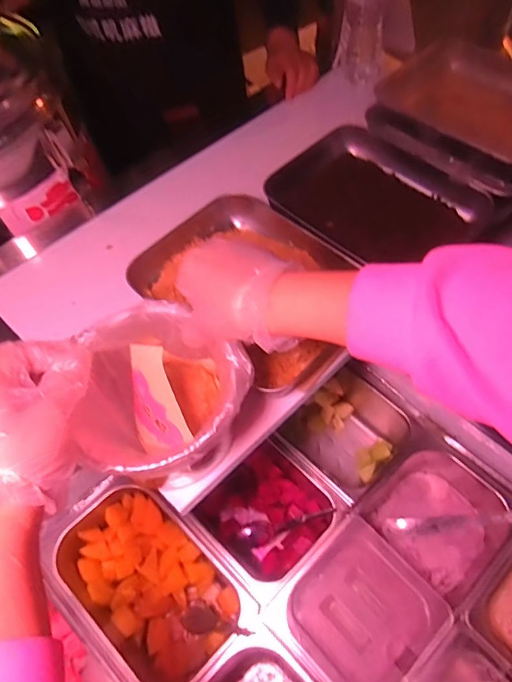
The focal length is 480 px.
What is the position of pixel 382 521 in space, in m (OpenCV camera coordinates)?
(0.187, 0.265, 0.674)

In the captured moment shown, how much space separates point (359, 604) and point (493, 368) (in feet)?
1.405

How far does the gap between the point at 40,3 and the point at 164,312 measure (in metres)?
0.836

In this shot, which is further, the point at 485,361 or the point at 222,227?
the point at 222,227

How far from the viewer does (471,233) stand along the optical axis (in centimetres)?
63.0

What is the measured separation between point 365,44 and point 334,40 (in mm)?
85

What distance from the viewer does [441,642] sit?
519 mm

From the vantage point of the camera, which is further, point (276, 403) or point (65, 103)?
point (65, 103)

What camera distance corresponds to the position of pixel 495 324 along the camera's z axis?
257mm

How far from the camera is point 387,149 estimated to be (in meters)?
0.679

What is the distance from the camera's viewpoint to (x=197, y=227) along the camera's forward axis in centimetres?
63.5

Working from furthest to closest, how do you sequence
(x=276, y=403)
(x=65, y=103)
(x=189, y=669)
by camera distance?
(x=65, y=103) > (x=189, y=669) > (x=276, y=403)

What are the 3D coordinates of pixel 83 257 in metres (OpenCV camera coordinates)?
(-0.227, -0.109, 0.674)

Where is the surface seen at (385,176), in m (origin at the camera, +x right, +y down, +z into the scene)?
(0.183, -0.229, 0.678)

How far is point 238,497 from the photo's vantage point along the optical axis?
27.86 inches

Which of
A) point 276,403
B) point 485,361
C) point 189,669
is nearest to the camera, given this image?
point 485,361

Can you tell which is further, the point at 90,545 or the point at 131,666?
the point at 90,545

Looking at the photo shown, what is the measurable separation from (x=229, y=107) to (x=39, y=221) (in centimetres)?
52.6

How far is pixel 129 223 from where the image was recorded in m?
0.684

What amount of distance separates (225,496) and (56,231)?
469mm

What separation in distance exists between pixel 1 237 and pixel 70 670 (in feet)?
2.078

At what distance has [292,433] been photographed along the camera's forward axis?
75.1 centimetres

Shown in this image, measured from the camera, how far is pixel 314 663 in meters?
0.519
